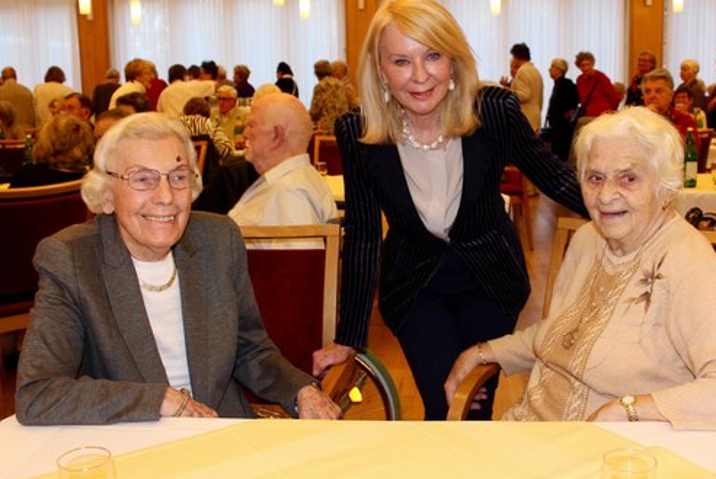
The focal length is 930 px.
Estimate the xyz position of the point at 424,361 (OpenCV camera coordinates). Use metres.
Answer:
(0.17, 0.31, 2.37)

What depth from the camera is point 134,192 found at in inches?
76.9

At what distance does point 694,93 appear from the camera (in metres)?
9.98

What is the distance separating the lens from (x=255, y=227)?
2.44 metres

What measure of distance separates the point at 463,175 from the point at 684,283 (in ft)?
2.35

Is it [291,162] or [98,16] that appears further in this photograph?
[98,16]

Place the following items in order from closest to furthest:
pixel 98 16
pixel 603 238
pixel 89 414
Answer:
pixel 89 414
pixel 603 238
pixel 98 16

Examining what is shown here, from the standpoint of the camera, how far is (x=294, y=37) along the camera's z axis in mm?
13388

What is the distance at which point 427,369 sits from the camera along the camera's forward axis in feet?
7.74

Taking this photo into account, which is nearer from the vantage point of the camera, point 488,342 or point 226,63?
point 488,342

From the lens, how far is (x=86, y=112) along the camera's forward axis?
7192 mm

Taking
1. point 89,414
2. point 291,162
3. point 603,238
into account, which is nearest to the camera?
point 89,414

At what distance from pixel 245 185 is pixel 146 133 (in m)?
2.50

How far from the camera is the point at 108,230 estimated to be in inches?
77.1

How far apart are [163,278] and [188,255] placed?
0.24 ft

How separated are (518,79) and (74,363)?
28.9 feet

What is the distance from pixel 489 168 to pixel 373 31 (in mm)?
449

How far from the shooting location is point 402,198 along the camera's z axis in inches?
90.9

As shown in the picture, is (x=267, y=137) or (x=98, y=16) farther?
(x=98, y=16)

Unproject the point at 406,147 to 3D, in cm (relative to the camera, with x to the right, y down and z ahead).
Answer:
(12, -23, 235)

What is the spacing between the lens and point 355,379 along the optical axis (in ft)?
7.82

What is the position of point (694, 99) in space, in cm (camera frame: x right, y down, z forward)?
(370, -153, 1006)

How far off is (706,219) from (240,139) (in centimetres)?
419
